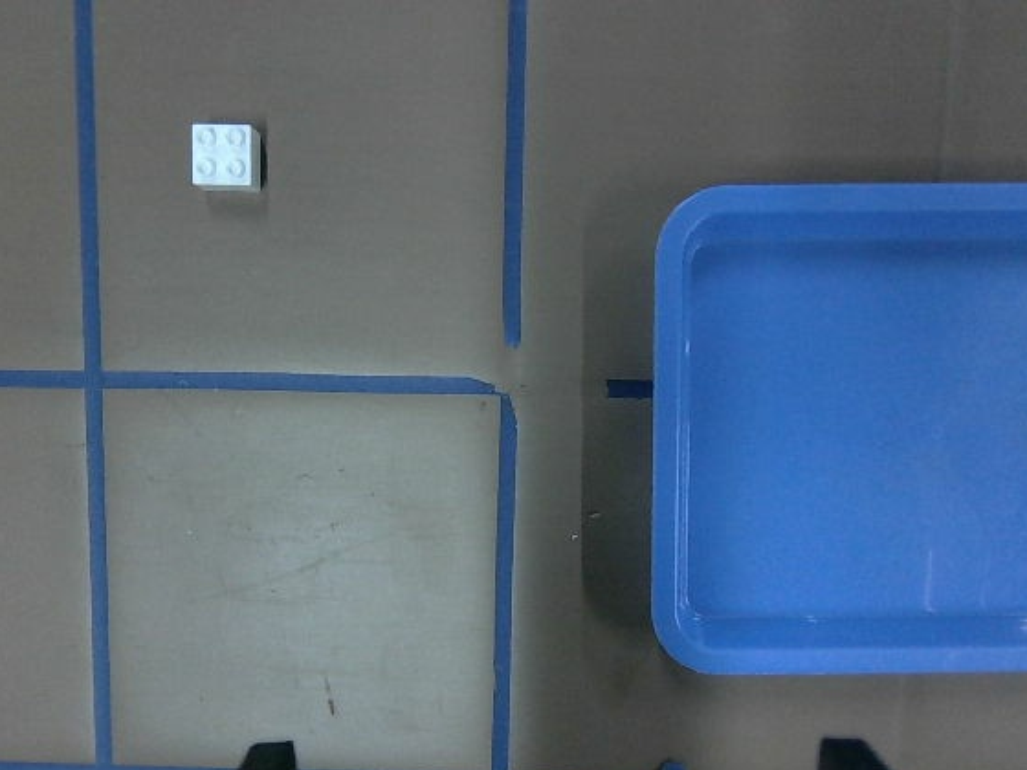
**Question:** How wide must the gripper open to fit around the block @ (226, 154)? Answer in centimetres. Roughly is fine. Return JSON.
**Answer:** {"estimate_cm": 4}

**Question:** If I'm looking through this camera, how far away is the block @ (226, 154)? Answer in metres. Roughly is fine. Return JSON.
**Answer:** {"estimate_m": 0.47}

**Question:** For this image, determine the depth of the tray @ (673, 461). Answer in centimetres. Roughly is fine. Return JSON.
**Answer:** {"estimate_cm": 46}

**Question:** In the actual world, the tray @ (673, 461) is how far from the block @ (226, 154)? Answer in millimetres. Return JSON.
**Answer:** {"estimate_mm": 296}

